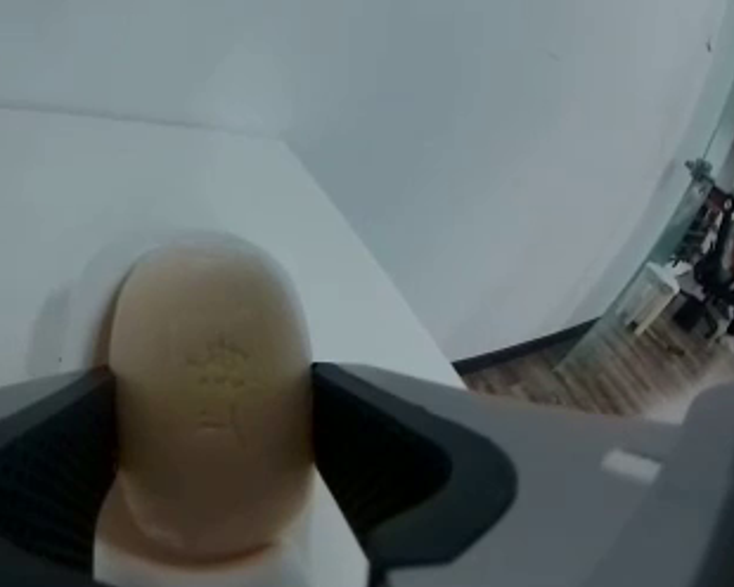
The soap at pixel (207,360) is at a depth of 0.083 metres.
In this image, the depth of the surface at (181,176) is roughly 0.311 metres.
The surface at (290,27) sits 0.356 metres from the camera.
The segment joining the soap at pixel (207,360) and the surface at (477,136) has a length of 0.676 metres.
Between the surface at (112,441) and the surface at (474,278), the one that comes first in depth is the surface at (112,441).
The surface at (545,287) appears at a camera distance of 1.296 metres.
